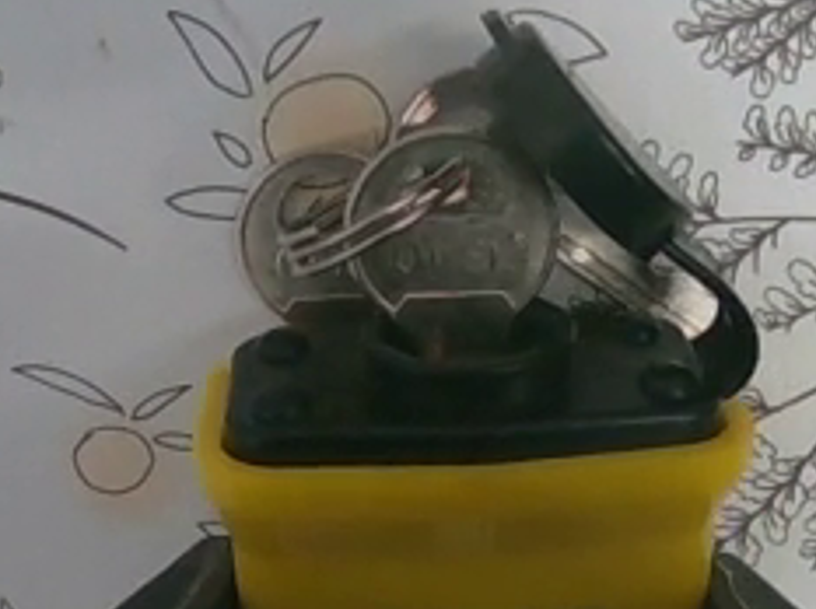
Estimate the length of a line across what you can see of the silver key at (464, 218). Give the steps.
Real span ≈ 1.9 cm
Edges: (383, 311), (518, 159)
Span in pixels = sqrt((518 - 383)^2 + (311 - 159)^2) = 203 px
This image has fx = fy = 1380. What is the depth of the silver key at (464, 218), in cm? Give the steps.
Depth = focal length * real span / span in pixels = 1380 * 1.9 / 203 = 12.9 cm
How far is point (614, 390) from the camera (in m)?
0.120
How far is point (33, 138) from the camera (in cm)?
13.6
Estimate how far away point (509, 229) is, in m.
0.124
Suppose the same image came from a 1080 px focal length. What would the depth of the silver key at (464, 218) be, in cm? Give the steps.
Depth = focal length * real span / span in pixels = 1080 * 1.9 / 203 = 10.1 cm
